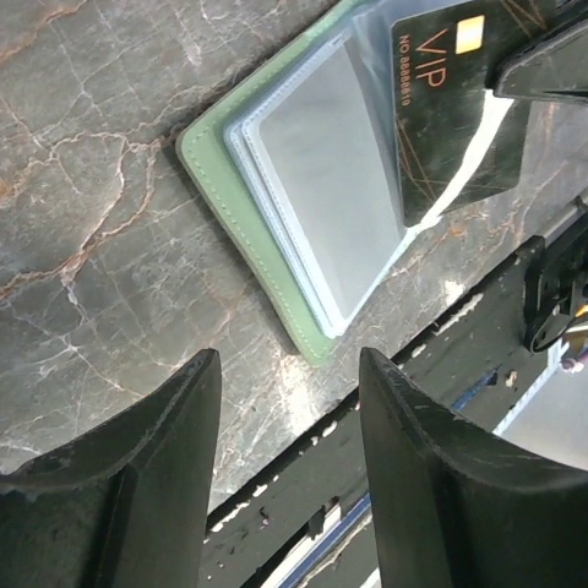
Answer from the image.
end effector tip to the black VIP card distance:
11.7 centimetres.
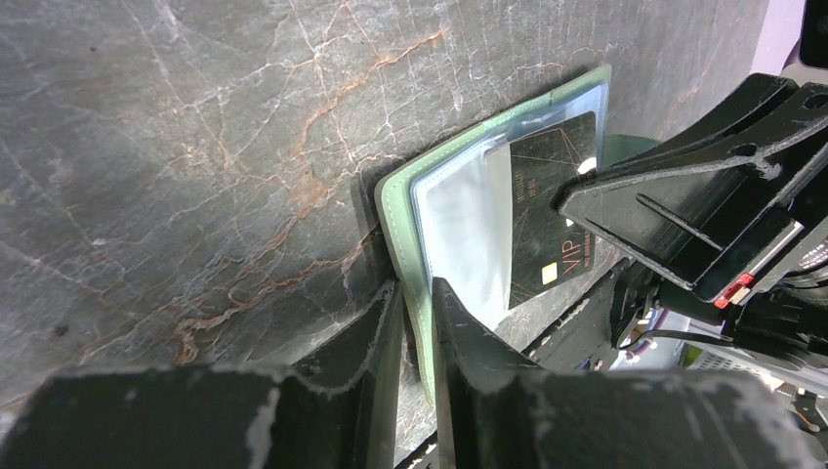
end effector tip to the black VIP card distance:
8.7 centimetres.
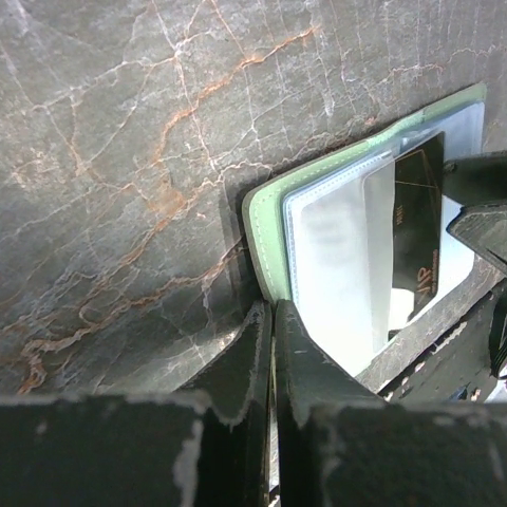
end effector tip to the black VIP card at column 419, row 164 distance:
8.8 centimetres.
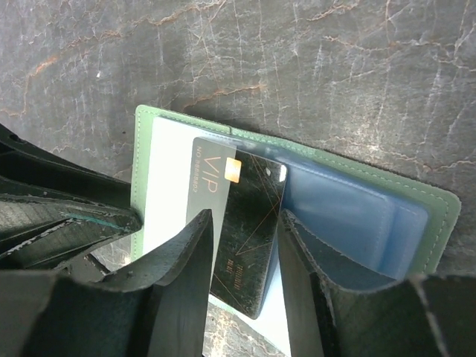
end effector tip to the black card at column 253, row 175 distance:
1.9 centimetres.
